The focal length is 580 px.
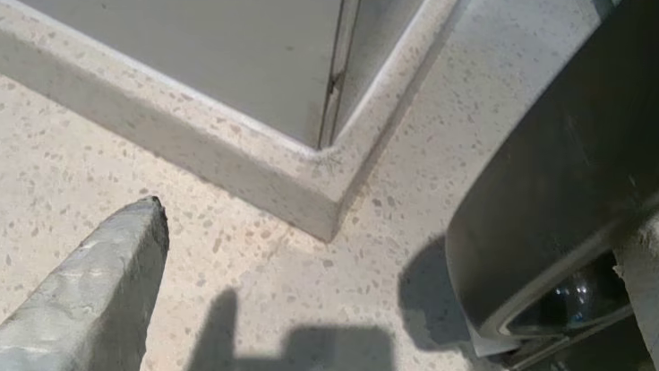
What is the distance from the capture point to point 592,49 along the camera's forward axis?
0.324 feet

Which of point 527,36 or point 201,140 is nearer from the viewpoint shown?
point 201,140

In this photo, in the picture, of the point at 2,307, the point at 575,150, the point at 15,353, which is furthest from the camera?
the point at 2,307

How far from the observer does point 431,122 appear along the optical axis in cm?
31.5

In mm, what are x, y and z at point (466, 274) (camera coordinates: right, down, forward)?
(37, 24, 152)

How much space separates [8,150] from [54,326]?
0.729ft

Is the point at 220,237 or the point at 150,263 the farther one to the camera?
the point at 220,237

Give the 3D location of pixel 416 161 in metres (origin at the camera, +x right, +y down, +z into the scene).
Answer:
(0.045, -0.012, 0.300)

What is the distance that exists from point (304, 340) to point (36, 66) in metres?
0.175

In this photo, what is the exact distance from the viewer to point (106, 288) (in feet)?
0.316

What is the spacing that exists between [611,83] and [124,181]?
0.230 meters

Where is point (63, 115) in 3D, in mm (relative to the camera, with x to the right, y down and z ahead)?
(-129, -34, 289)

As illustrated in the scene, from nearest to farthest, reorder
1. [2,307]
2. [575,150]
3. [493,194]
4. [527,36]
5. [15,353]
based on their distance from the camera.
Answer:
[15,353] → [575,150] → [493,194] → [2,307] → [527,36]

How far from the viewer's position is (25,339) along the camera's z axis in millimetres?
85

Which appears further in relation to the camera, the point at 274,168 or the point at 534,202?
the point at 274,168

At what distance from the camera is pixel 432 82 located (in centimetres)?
33.1

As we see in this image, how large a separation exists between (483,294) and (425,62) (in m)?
0.181

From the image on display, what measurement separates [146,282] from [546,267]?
0.083m

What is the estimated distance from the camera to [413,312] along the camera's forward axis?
0.259m

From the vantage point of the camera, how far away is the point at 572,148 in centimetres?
10.8

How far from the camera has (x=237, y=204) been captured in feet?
0.906

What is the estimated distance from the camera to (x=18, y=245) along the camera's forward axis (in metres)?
0.256

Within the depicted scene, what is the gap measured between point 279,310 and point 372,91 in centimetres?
10.6
